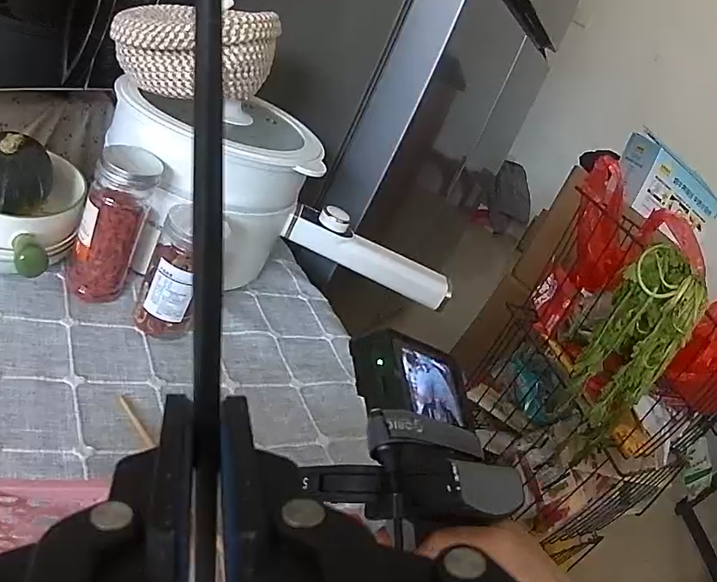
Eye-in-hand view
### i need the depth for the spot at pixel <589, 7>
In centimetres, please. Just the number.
242.9

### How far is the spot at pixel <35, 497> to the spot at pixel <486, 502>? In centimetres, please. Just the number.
21.6

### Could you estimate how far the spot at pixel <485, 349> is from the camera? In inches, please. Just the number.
48.8

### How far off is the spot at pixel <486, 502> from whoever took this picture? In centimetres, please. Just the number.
23.4

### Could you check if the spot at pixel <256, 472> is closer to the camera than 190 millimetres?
yes

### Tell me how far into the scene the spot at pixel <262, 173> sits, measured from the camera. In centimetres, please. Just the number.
47.2

